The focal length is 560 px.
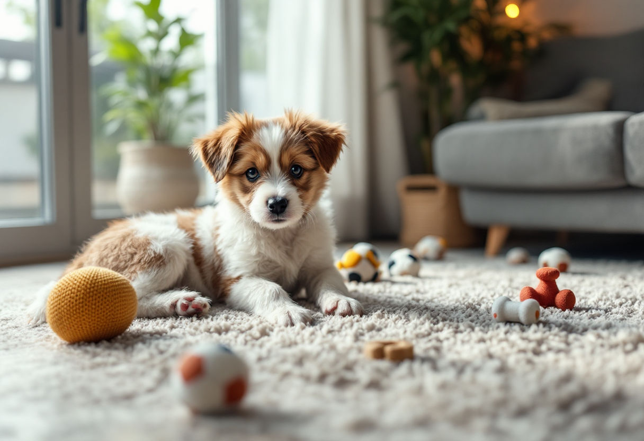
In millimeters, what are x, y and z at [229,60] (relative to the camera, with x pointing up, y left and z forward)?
(1193, 692, 4164)

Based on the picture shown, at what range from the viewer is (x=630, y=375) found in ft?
3.52

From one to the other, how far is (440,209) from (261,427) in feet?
10.1

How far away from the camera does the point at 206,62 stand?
4.21 metres

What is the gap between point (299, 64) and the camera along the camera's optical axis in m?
4.06

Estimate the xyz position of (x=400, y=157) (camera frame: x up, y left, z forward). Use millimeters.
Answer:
(502, -619, 4430)

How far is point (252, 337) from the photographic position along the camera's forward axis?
1.38 meters

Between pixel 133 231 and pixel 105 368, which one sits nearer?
pixel 105 368

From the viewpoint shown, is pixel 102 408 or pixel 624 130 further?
pixel 624 130

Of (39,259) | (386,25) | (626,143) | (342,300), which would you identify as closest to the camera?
(342,300)

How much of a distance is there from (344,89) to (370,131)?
462mm

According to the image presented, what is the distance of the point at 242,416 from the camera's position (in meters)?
0.92

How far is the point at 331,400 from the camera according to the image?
0.98 meters

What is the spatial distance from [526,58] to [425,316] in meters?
3.26

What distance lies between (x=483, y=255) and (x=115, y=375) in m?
2.56

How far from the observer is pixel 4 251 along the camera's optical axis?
3.05 m

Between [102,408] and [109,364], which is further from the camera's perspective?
[109,364]

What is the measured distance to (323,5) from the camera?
4.03 m

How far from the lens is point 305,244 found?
1.88m

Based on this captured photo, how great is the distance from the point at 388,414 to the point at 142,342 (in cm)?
71

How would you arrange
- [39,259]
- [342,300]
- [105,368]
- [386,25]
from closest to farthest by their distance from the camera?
1. [105,368]
2. [342,300]
3. [39,259]
4. [386,25]

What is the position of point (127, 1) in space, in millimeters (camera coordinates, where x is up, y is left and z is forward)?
(1488, 1322, 3807)

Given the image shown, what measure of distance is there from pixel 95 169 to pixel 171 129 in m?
0.59
